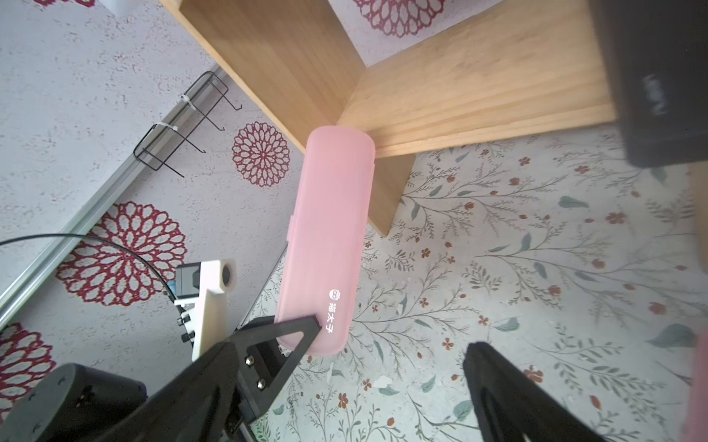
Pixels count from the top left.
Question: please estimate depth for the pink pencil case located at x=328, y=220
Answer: 0.262 m

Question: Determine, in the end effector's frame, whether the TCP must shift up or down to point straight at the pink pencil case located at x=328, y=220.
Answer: down

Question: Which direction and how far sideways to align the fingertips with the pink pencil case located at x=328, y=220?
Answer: left 0.026 m

